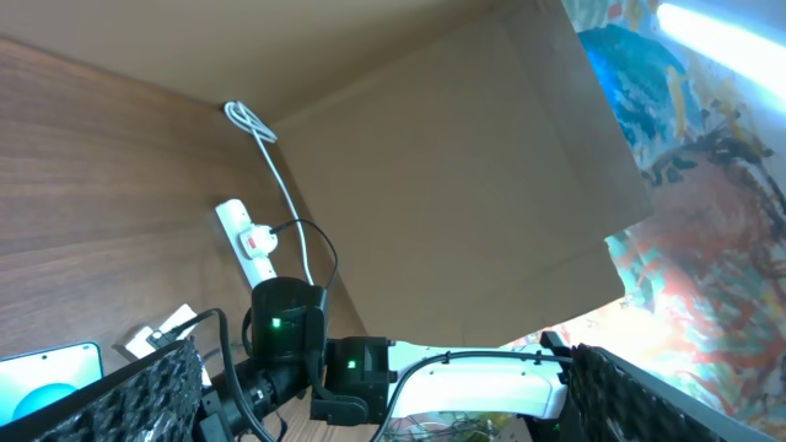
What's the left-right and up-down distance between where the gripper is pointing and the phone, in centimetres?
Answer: 27.5 to the left, then 17.1 down
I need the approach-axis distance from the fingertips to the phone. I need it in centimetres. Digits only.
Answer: 15.3
